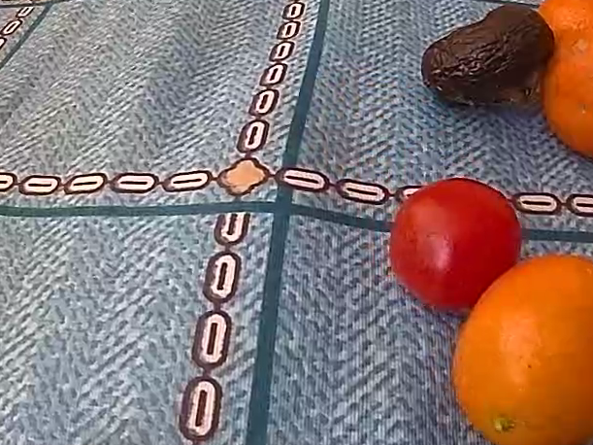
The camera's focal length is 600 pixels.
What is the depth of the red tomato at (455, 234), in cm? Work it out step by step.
True size ≈ 3.1 cm
Endpoints: (405, 286), (498, 192)
Apparent size = √((498 − 405)² + (286 − 192)²) = 132 px
Depth = focal length × true size / apparent size = 600 × 3.1 / 132 = 14.1 cm
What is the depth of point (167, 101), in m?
0.189
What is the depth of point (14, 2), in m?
0.250
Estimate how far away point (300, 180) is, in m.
0.164
